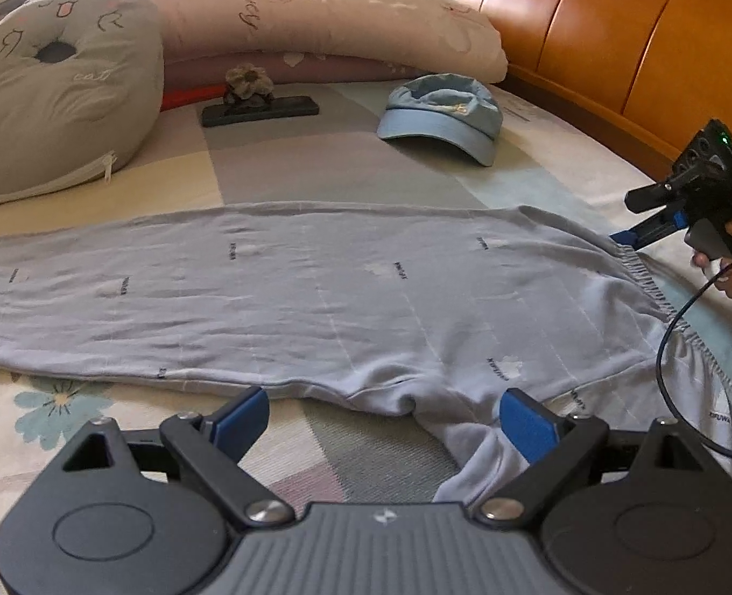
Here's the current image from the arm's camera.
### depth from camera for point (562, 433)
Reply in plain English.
Looks like 9.5 cm.

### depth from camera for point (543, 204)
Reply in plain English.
Looks like 41.0 cm.

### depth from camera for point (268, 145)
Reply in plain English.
Looks like 42.2 cm.

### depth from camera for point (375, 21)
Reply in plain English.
Looks like 59.7 cm.

